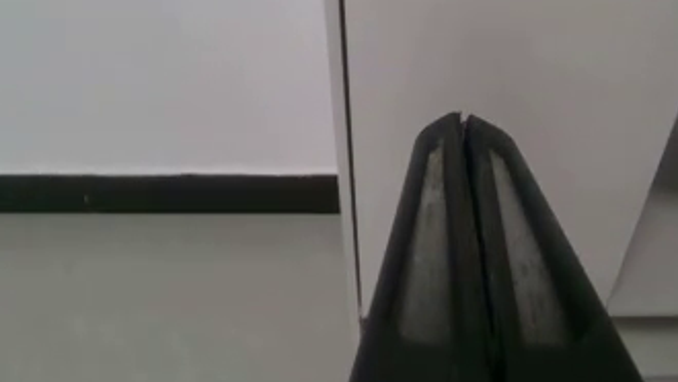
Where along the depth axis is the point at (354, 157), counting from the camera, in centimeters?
The point at (354, 157) sits about 53.5 centimeters away.
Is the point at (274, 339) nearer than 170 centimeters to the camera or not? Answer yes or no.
Yes.
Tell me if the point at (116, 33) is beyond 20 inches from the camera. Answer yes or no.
Yes.
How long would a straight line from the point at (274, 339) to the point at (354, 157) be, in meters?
0.432 meters or so.
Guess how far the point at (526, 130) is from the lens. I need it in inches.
Around 20.4 inches.
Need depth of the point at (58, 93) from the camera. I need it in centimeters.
It's about 91.0 centimeters away.
